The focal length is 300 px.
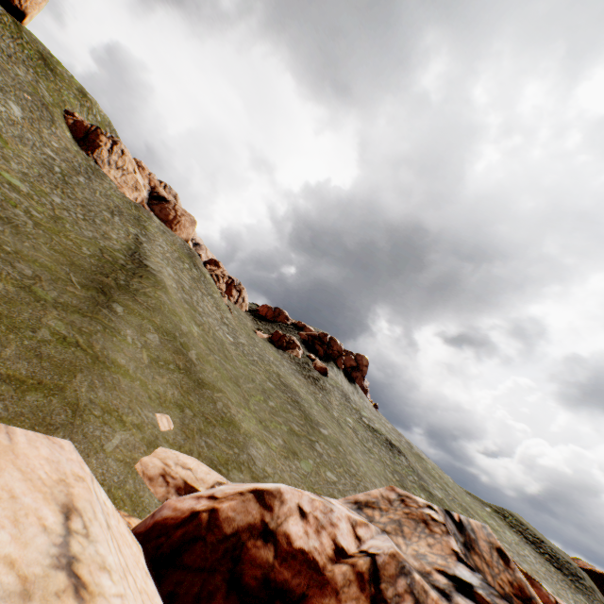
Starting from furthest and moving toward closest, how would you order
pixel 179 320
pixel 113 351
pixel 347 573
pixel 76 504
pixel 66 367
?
1. pixel 179 320
2. pixel 113 351
3. pixel 66 367
4. pixel 347 573
5. pixel 76 504

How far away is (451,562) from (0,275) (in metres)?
20.7

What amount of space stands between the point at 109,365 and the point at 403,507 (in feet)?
44.1

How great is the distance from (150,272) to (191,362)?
1105 cm

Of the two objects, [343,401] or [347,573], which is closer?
[347,573]

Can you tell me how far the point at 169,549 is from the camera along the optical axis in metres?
5.86

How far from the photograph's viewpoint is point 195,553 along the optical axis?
5.85 meters

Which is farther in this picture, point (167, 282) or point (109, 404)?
point (167, 282)

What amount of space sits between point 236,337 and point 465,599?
1311 inches

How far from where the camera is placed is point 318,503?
321 inches

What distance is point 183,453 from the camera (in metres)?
13.3

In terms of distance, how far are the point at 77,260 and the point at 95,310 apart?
671 centimetres

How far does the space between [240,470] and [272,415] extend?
9.87 meters

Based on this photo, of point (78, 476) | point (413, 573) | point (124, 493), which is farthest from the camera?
point (124, 493)

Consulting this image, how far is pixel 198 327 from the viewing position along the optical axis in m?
27.9

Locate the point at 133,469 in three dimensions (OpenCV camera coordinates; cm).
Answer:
(-586, 582, 1050)

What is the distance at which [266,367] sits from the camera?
37.1 meters

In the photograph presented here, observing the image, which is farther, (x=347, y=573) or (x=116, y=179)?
(x=116, y=179)

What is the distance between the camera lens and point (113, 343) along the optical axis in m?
15.4

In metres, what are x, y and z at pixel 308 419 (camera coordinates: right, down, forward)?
(0.60, 11.45, 29.44)

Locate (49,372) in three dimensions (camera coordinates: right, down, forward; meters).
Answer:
(-9.20, 2.56, 11.01)

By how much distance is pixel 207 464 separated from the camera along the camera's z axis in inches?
540

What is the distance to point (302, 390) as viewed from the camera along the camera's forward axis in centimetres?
3909
